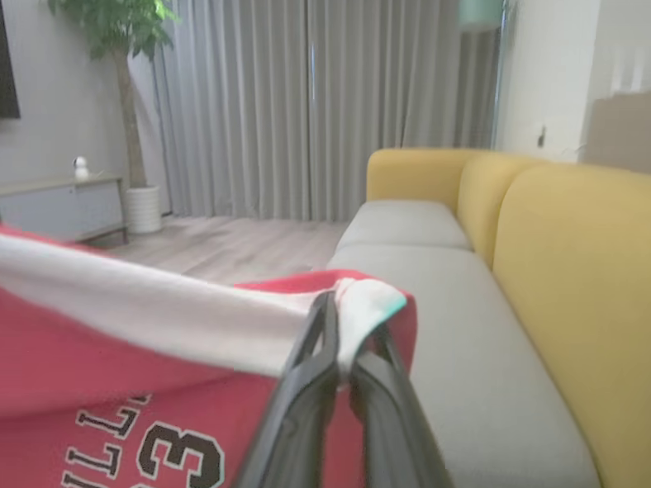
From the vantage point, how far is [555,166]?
1.220m

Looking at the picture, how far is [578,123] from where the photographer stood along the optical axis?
5.147 feet

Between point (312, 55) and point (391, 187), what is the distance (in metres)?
1.563

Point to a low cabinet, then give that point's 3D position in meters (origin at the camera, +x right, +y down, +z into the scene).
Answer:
(43, 204), at (-1.597, -0.223, 2.349)

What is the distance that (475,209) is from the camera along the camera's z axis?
5.976 ft

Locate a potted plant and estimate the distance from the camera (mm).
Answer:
(116,14), 2885 mm

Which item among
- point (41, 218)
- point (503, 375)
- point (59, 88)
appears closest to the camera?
point (503, 375)

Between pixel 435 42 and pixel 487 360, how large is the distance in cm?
328.4

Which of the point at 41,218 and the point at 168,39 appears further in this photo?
the point at 168,39

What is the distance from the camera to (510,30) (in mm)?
2937

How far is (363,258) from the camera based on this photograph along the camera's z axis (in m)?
1.388

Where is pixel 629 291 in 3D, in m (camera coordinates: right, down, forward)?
(0.429, 0.067, 0.549)

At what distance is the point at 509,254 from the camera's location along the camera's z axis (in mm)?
1264

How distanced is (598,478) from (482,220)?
1.224 metres

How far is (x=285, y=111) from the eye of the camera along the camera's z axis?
3.757 metres

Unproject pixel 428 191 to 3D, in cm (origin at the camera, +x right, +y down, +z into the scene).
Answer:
(68.8, -34.6, 272.1)

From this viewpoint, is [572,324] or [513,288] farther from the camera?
[513,288]

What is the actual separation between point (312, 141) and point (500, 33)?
5.751ft

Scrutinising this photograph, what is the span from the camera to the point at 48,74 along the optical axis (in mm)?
2789
